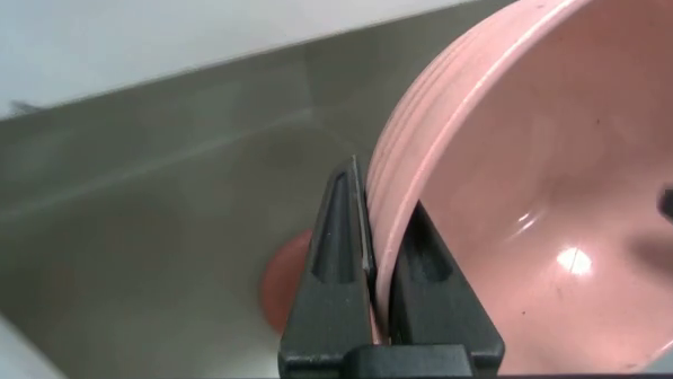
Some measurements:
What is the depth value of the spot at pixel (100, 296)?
37.1 centimeters
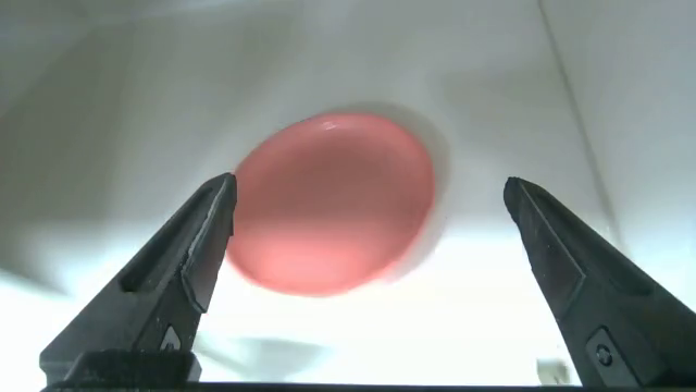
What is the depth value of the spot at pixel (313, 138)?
32.1 centimeters
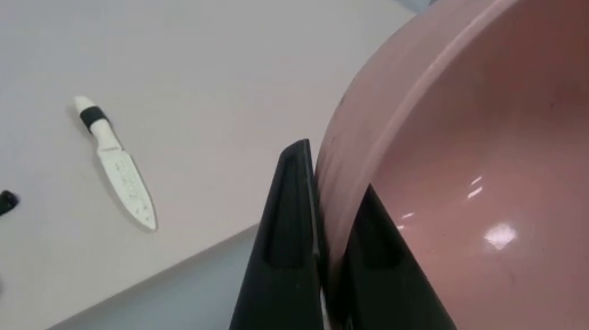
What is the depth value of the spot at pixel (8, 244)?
26.9 centimeters
